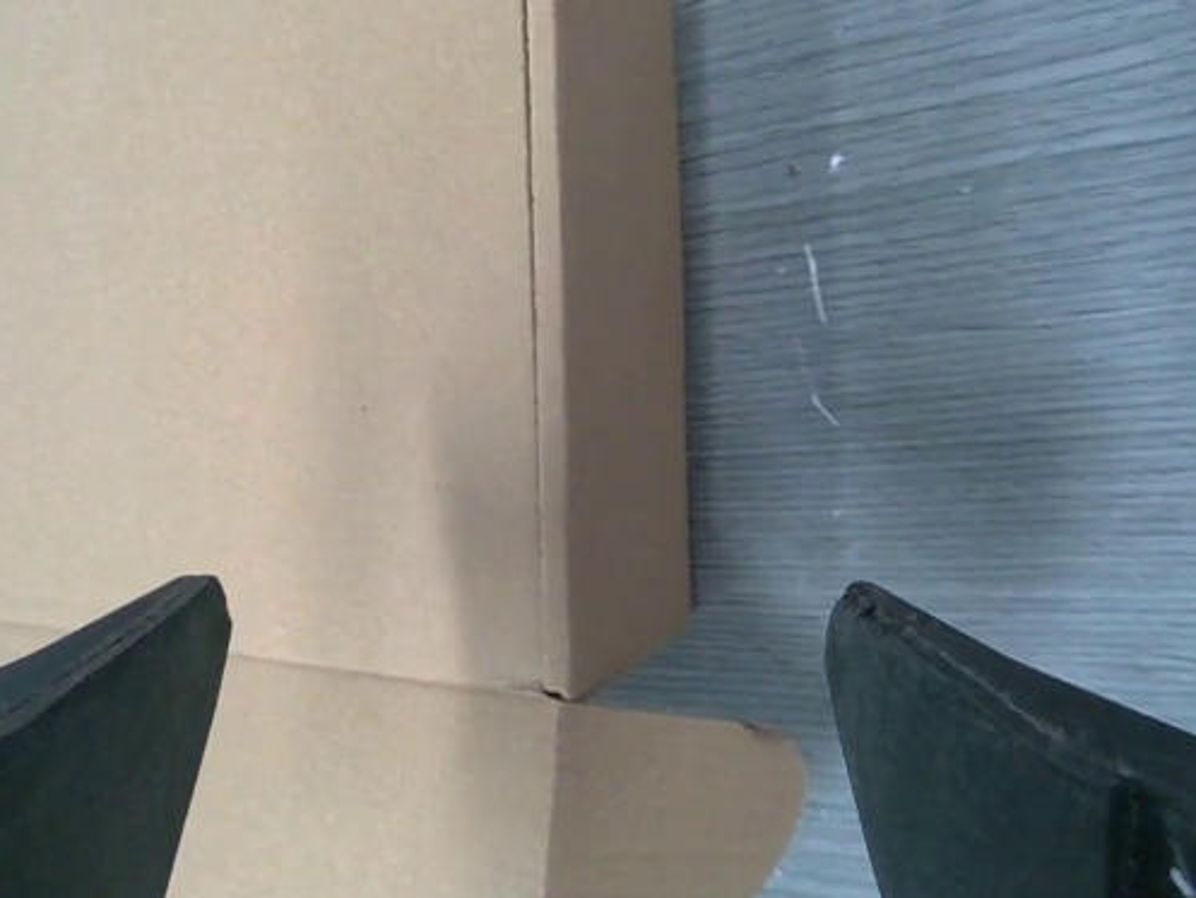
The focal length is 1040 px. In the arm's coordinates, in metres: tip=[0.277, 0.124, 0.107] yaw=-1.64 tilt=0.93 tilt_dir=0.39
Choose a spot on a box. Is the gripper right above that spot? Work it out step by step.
Box: at (222, 143)
Where the gripper would land: (746, 527)
Error right in the image: about -0.091 m
Error up in the image: about 0.082 m
Image right, in the arm's axes = (cos(yaw), sin(yaw)) = (cos(-1.64), sin(-1.64)) = (-0.069, -0.998)
Image up, in the arm's axes = (-sin(yaw), cos(yaw)) = (0.998, -0.069)
Move = error right * image right + error up * image up = -0.091 * (-0.069, -0.998) + 0.082 * (0.998, -0.069) = (0.088, 0.085) m
Goal = tip + move = (0.277, 0.124) + (0.088, 0.085) = (0.365, 0.209) m
Distance to move = sqrt(0.088^2 + 0.085^2) = 0.122 m
Lined up (within 0.02 m)? 0.122 >= 0.02, so no
